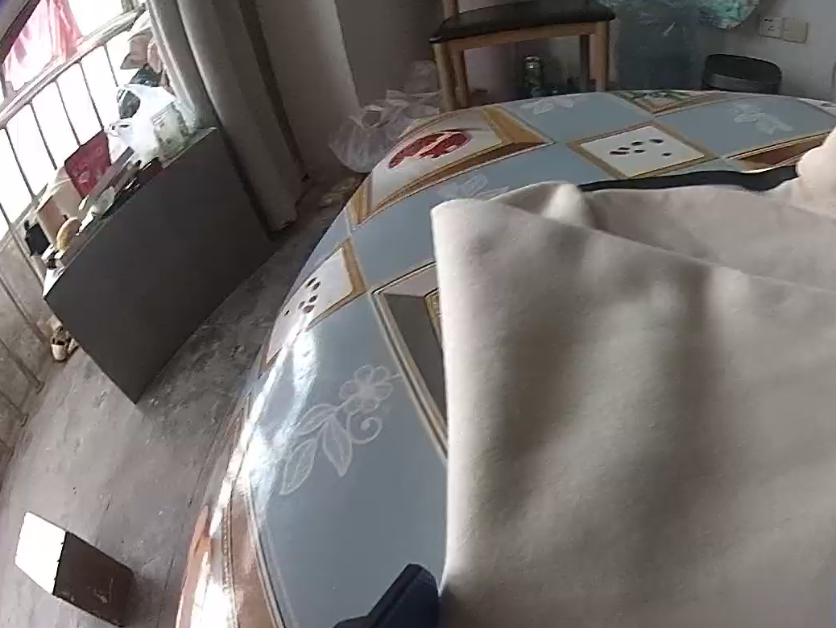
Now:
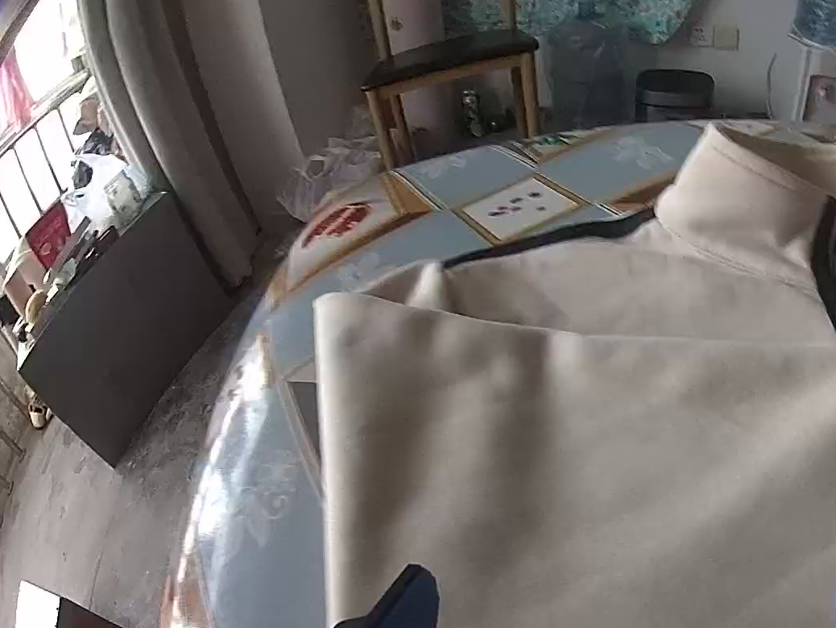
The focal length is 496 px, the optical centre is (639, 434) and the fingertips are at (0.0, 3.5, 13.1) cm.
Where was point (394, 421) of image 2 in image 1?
[541, 335]
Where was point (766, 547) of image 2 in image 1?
out of view
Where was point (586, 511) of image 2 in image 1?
[761, 459]
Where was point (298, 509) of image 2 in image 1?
[394, 434]
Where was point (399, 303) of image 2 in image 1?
[539, 216]
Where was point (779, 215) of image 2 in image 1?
out of view
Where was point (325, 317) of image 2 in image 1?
[449, 222]
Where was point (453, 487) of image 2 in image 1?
[615, 415]
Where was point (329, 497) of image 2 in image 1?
[455, 416]
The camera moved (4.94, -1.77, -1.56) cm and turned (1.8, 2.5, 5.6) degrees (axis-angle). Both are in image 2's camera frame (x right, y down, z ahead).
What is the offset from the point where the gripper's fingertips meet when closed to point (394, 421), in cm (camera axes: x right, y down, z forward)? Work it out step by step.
In image 1: (541, 335)
Lens distortion: too large to triangulate
Depth by eye ≈ 16.3 cm
Right of the camera ≈ -8.8 cm
Down from the camera ≈ -0.5 cm
From the fingertips = (right, down, depth) - fingertips = (-8.8, -0.5, 16.3) - (0.0, 3.5, 13.1) = (-8.8, -4.0, 3.2) cm
Between the fingers? no
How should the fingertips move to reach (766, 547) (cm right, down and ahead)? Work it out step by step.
In image 1: out of view, so can't triangulate
Depth by eye ≈ 14.2 cm
Right of the camera ≈ 3.8 cm
Down from the camera ≈ 3.4 cm
From the fingertips = (right, down, depth) - fingertips = (3.8, 3.4, 14.2) - (0.0, 3.5, 13.1) = (3.8, -0.1, 1.1) cm
Between the fingers? maybe
